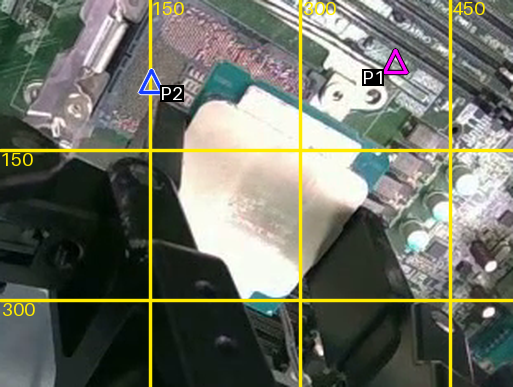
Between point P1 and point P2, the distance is 7.9 cm.
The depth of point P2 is 20.9 cm.
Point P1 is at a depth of 21.5 cm.
